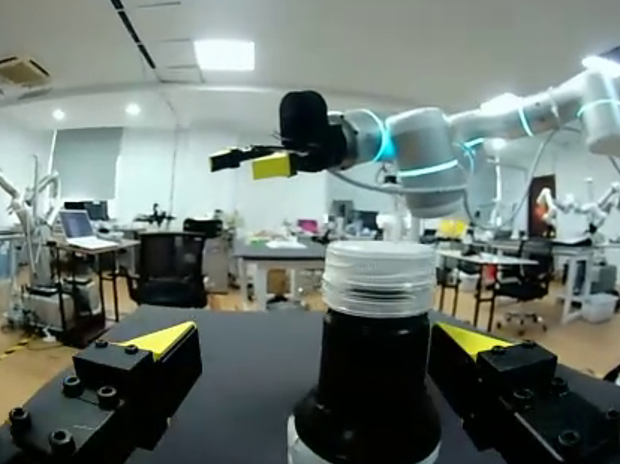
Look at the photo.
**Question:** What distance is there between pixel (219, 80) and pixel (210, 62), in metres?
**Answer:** 0.4 metres

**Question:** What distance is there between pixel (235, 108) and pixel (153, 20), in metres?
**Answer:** 1.5 metres

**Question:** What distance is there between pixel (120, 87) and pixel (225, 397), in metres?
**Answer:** 3.2 metres

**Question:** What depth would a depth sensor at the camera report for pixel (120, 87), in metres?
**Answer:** 2.5 metres

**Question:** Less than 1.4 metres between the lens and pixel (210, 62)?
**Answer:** No

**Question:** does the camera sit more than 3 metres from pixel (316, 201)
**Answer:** Yes

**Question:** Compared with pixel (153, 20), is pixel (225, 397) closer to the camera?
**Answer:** Yes

